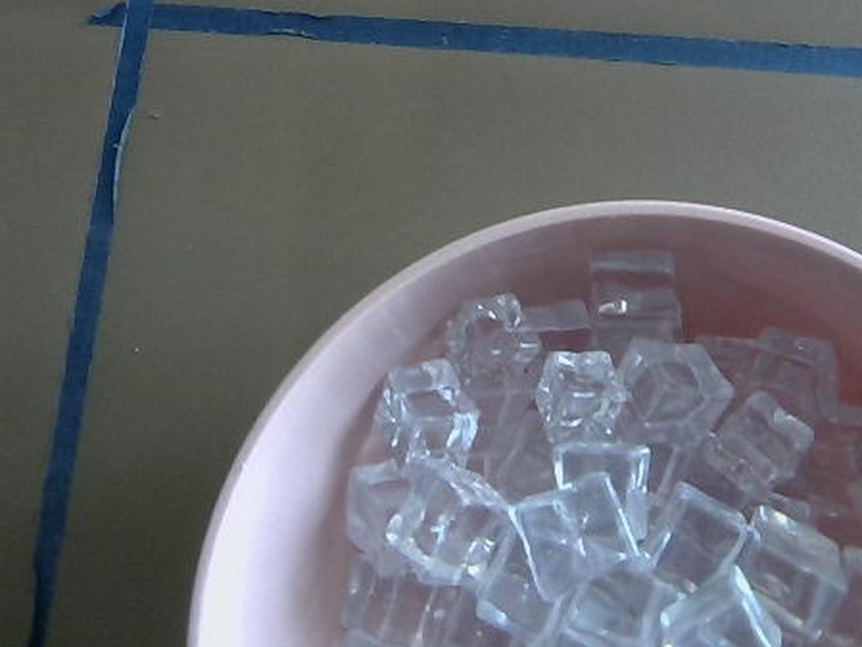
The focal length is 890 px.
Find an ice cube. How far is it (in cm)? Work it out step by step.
Pixel: (578, 398)
Endpoints: (536, 397), (624, 397)
Apparent span = 624 − 536 = 88 px
True span ≈ 2.4 cm
Depth = focal length × true span ÷ apparent span = 890 × 2.4 ÷ 88 = 24.3 cm
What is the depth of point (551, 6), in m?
0.313
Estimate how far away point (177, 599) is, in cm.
29.8
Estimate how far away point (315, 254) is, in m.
0.310
